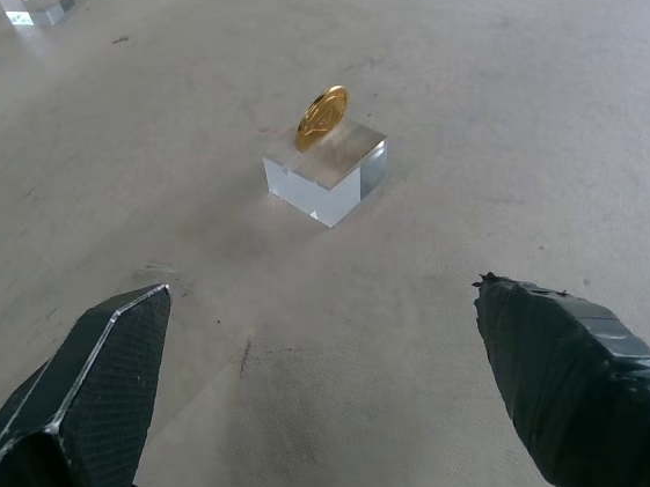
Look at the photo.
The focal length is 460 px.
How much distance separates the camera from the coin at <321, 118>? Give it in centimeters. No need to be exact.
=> 15
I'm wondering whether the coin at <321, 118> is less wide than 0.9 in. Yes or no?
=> yes
